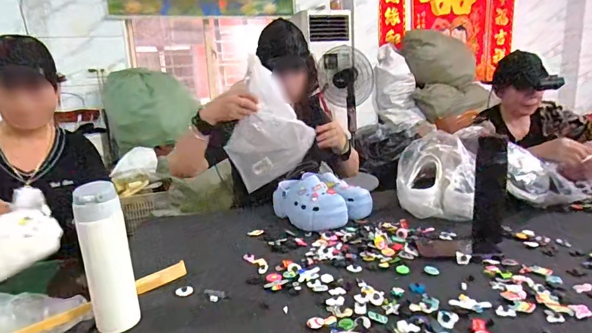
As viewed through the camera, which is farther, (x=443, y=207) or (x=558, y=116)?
(x=558, y=116)

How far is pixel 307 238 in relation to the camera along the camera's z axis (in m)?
0.906

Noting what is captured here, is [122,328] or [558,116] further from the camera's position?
[558,116]

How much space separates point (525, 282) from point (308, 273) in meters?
0.380

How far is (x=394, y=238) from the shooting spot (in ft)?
2.831

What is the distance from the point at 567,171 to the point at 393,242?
2.266 feet

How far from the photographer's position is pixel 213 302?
2.185ft

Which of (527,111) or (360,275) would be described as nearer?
(360,275)

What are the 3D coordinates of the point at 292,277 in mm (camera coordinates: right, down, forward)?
(-6, 207, 725)

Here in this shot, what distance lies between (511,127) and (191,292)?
52.99 inches

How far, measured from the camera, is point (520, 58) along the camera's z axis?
1.310m

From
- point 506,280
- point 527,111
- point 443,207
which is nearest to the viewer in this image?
point 506,280

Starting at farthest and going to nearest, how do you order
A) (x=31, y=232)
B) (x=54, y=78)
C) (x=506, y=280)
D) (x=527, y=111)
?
(x=527, y=111), (x=54, y=78), (x=31, y=232), (x=506, y=280)

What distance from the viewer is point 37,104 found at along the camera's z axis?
105.4 cm

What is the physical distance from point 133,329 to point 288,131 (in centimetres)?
61.2

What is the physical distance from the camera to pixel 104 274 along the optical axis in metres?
0.570

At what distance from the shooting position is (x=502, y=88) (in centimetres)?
142.3

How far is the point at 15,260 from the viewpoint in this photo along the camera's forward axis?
75.1 cm

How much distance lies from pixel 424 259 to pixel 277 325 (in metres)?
0.339

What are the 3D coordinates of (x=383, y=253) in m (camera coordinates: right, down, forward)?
(0.181, 0.180, 0.805)

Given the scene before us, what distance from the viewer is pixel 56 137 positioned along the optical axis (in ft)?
4.034

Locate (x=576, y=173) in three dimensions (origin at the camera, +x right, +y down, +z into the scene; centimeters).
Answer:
(82.7, 2.1, 115.0)

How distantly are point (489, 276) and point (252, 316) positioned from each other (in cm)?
43.6
